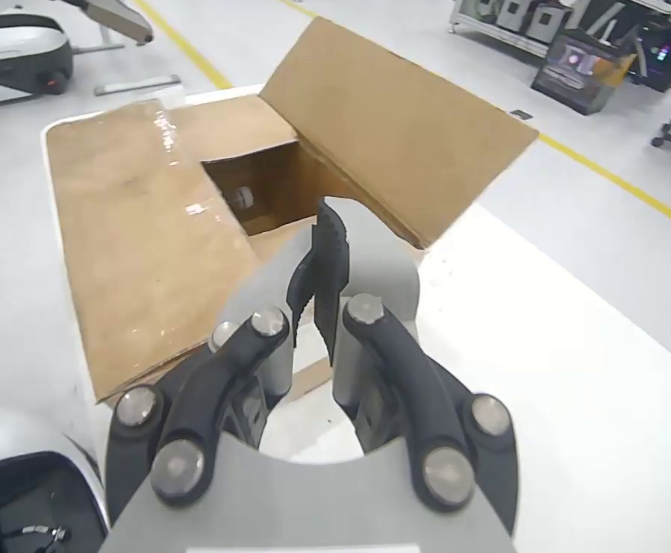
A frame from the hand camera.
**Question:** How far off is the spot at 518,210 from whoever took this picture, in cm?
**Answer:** 159.2

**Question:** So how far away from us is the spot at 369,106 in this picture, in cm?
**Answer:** 33.7

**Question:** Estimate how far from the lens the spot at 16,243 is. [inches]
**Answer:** 44.9

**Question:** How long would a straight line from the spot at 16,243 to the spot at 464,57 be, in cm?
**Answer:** 317.5

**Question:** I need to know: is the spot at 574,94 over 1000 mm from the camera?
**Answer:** yes

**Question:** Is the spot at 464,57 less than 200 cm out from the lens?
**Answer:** no

